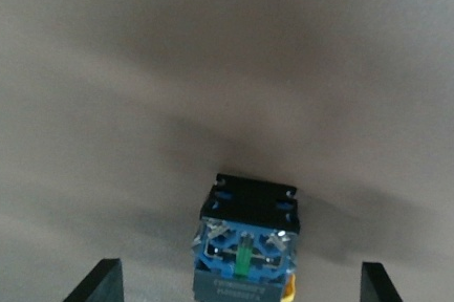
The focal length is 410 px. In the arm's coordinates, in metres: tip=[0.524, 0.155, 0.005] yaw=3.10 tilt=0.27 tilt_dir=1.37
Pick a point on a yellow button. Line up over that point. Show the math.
Yellow button: at (240, 274)
Going straight down, the gripper lands at: (245, 270)
Offset right in the picture ≈ 0.000 m
Offset up in the picture ≈ 0.014 m
Picture right, in the arm's axes = (cos(yaw), sin(yaw)) = (cos(3.10), sin(3.10)) = (-0.999, 0.042)
Picture up, in the arm's axes = (-sin(yaw), cos(yaw)) = (-0.042, -0.999)
Move = offset right × picture right + offset up × picture up = 0.000 × (-0.999, 0.042) + 0.014 × (-0.042, -0.999) = (-0.001, -0.014) m
Goal = tip + move = (0.524, 0.155) + (-0.001, -0.014) = (0.523, 0.141) m
Length of the move = √((-0.001)² + (-0.014)²) = 0.014 m
Lined up before the move (within 0.02 m)? 0.014 < 0.02, so yes
